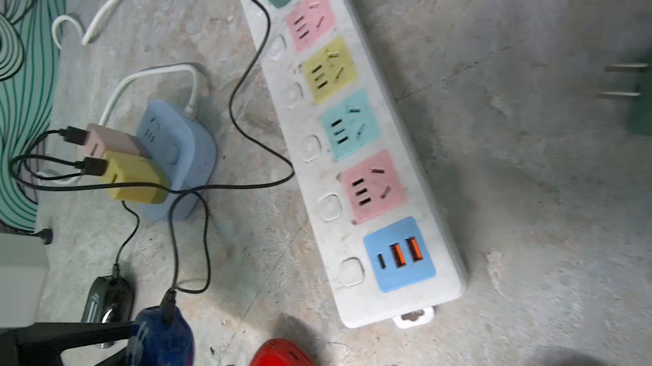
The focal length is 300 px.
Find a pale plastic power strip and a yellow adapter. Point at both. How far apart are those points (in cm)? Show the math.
Pale plastic power strip: at (343, 222), depth ≈ 19.7 cm
Yellow adapter: at (128, 168), depth ≈ 26.2 cm
Offset across the image ≈ 18.3 cm
Depth offset = 26.2 - 19.7 = 6.5 cm
Straight-line distance = √(offset across the image² + depth offset²) = √(18.3² + 6.5²) = 19.4 cm
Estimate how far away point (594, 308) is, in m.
0.158
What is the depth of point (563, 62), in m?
0.171
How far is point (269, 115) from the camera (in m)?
0.268
